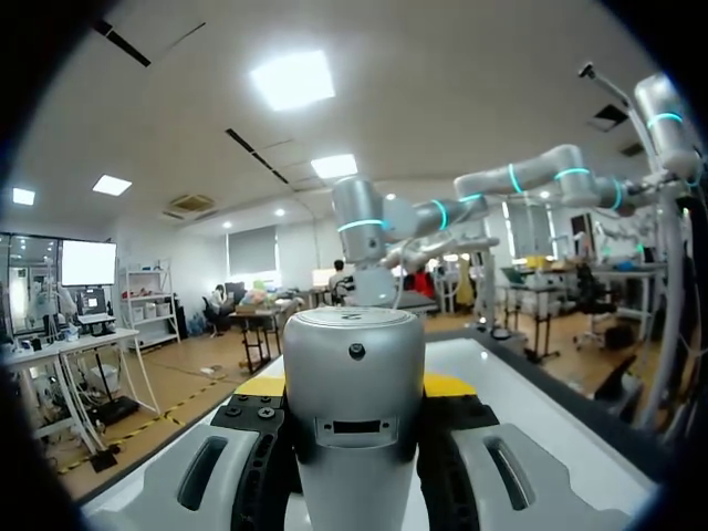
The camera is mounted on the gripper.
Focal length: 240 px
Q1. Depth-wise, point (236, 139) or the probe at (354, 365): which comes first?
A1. the probe at (354, 365)

